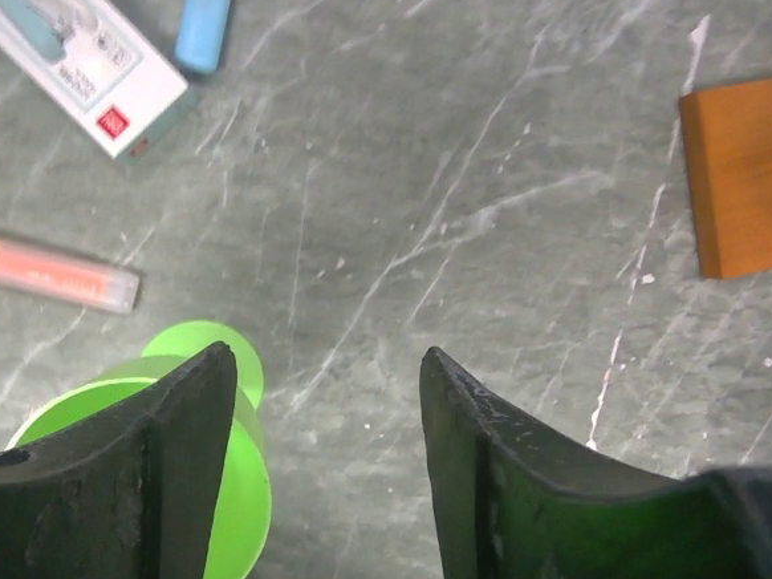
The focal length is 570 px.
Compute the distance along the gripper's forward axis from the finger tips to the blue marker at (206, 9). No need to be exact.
23 cm.
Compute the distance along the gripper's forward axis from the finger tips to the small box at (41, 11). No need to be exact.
20 cm.
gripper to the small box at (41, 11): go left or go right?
Left.
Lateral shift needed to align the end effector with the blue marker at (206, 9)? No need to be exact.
Left 8 cm.
